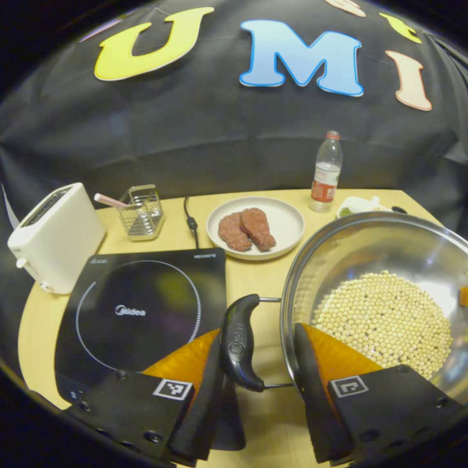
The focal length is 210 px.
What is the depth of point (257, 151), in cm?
51.3
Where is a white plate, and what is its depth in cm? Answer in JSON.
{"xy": [285, 220], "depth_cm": 47.4}
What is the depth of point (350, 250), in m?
0.229
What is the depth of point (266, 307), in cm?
29.9
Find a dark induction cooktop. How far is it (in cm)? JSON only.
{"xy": [146, 303], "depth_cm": 24.1}
